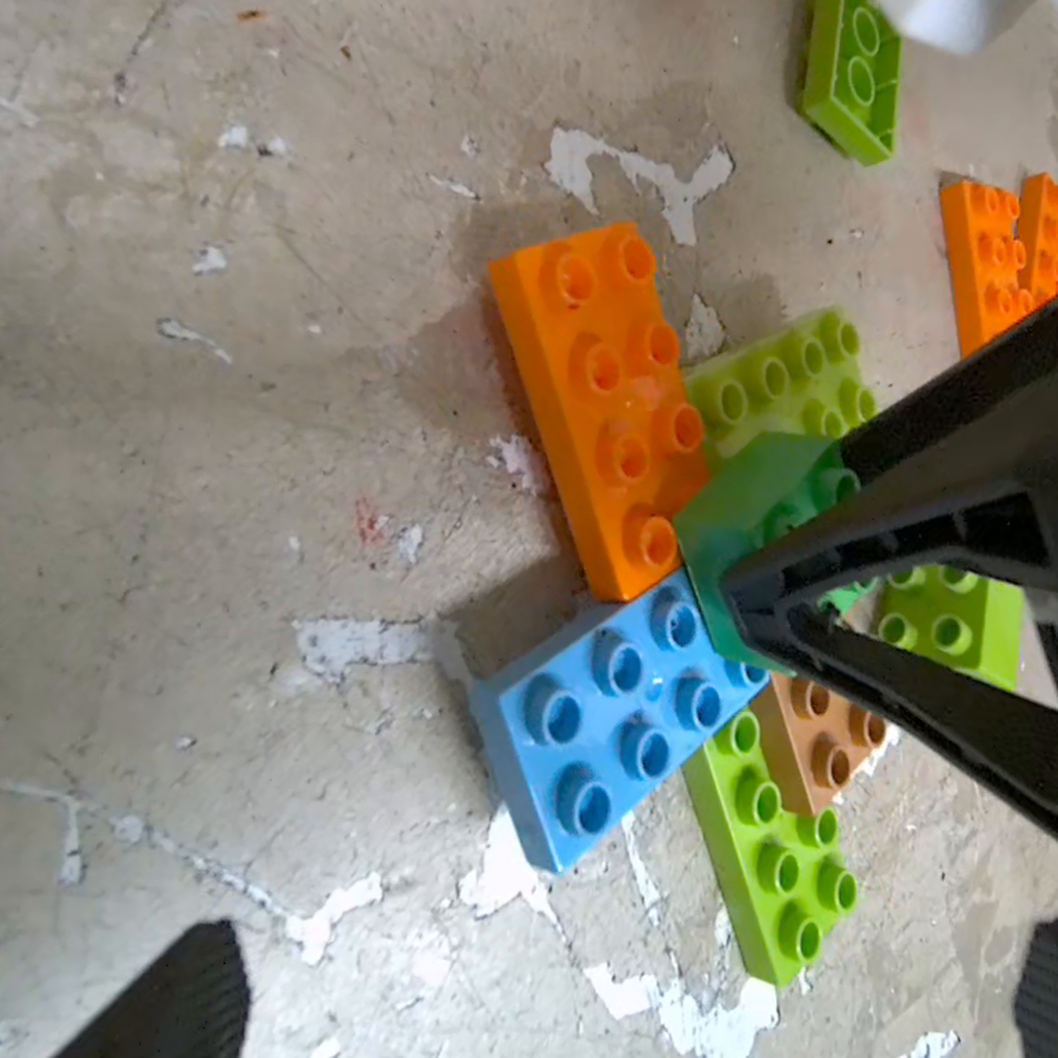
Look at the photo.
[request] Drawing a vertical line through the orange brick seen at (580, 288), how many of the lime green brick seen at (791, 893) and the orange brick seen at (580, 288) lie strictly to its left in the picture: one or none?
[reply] none
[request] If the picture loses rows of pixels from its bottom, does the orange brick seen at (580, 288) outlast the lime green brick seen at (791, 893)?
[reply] yes
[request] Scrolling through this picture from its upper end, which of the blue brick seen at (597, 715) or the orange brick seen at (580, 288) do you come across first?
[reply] the orange brick
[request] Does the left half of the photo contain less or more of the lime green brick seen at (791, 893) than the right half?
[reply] less
